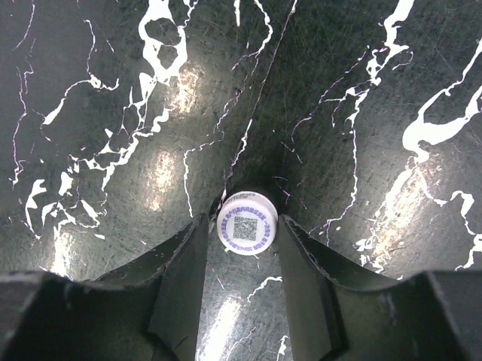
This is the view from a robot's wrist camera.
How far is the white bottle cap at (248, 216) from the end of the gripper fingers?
Approximately 0.9 cm.
